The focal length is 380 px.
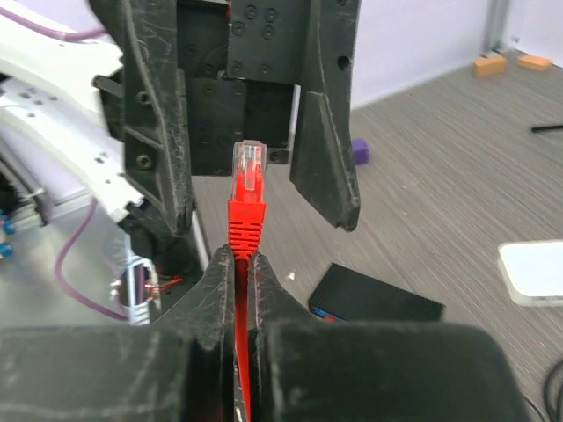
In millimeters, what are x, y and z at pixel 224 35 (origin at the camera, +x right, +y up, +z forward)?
(-27, 84, 181)

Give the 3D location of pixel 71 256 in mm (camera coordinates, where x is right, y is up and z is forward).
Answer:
(-370, -80, 641)

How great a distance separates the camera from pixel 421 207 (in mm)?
565

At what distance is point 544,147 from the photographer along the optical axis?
1.966 feet

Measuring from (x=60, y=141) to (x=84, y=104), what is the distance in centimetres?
12.8

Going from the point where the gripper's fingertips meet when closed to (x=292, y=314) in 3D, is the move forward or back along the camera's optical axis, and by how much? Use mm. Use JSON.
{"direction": "back", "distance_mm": 63}

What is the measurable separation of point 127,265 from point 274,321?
0.576m

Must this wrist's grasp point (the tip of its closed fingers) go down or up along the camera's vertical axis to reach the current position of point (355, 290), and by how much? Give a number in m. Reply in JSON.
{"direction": "down", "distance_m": 0.075}

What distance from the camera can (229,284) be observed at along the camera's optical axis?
4.13 inches

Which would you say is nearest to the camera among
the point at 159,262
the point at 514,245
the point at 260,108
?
the point at 260,108

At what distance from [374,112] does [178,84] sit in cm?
66.5

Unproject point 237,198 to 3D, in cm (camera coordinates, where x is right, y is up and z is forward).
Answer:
(-1.6, 0.5, 13.8)

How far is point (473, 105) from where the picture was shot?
2.326ft

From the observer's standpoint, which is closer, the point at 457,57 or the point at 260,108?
the point at 260,108

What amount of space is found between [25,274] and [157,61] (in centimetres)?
65.1

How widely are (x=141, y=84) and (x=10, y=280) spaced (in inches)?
25.26

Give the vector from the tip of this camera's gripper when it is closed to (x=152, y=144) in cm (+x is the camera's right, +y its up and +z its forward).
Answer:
(-4.5, 5.1, 2.3)

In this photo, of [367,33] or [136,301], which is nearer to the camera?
[136,301]

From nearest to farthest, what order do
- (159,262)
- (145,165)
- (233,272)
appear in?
1. (233,272)
2. (145,165)
3. (159,262)

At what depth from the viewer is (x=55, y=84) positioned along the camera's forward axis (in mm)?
327

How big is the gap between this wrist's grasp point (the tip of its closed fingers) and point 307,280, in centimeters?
37.5

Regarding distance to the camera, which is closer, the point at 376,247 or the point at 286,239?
the point at 376,247

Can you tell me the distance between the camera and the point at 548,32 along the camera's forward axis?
76.2 centimetres

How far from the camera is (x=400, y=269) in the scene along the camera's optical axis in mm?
498

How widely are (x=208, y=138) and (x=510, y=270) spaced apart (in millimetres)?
398

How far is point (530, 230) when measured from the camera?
50.1 centimetres

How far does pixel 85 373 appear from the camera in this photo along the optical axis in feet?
0.099
